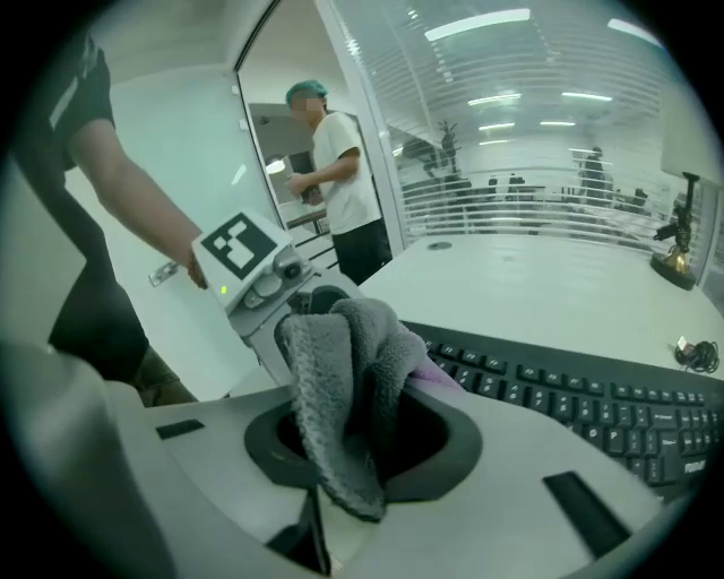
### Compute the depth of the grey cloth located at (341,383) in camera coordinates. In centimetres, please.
That's 7.2 centimetres.

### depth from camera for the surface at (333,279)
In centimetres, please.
19.5 centimetres, roughly.

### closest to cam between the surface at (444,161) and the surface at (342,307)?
Should be the surface at (342,307).

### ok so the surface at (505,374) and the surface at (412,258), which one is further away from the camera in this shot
I'd go with the surface at (412,258).

